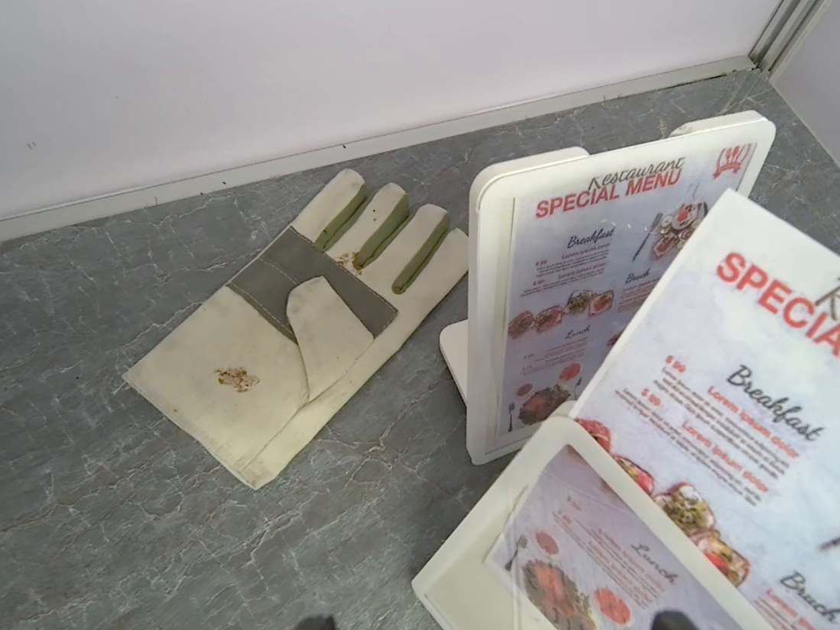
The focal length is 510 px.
Measure the glove for me, longest side. Measure in inches.
10
Width of the glove please. Measure in inches.
5
Estimate the distance between the camera and the glove. Measure in inches.
15
